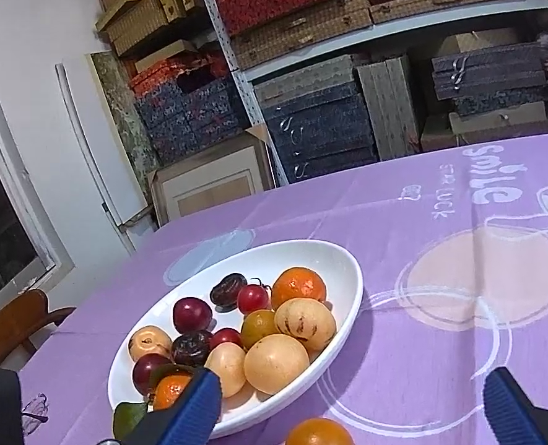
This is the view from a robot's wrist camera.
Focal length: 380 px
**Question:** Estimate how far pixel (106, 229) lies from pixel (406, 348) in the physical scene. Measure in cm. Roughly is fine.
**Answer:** 161 centimetres

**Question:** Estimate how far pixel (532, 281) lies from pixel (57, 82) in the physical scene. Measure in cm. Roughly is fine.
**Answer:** 184 centimetres

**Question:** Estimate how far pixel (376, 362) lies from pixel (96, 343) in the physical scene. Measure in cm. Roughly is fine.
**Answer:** 42 centimetres

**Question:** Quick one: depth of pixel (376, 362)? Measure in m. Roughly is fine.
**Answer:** 0.26 metres

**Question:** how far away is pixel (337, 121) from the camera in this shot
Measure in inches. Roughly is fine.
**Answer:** 55 inches

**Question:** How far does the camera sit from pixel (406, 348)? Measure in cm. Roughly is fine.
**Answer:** 26 centimetres

